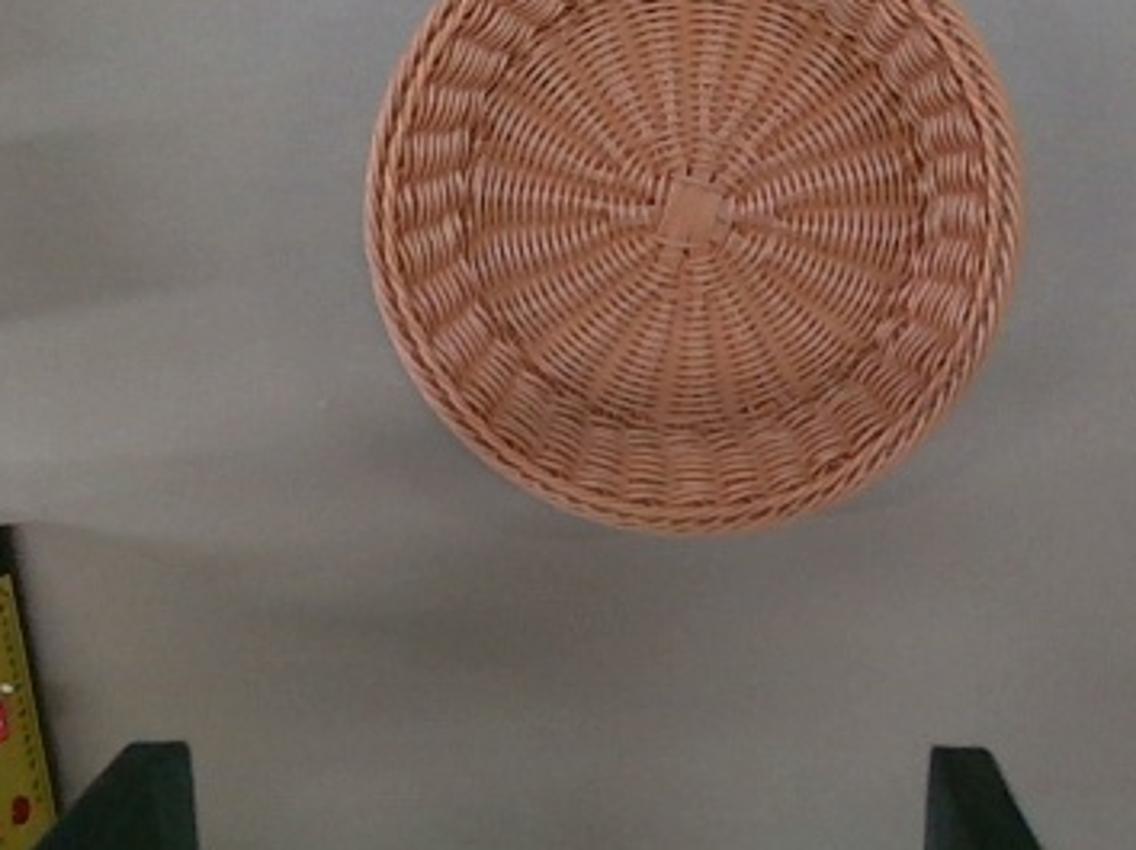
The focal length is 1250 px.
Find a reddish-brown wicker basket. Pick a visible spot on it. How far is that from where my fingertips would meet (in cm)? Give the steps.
Where the fingertips would meet: at (571, 765), depth ≈ 16.3 cm
Reddish-brown wicker basket: at (701, 206), depth ≈ 59.6 cm
Ahead = object depth − fingertip depth = 59.6 − 16.3 = 43.3 cm
Right of the fingertips ≈ 3.0 cm
Down from the fingertips ≈ -12.9 cm
Straight-line distance = √(ahead² + right² + down²) = √(43.3² + 3.0² + (-12.9)²) = 45.3 cm
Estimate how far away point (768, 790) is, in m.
0.672
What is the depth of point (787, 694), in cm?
66.1
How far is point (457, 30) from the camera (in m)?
0.541
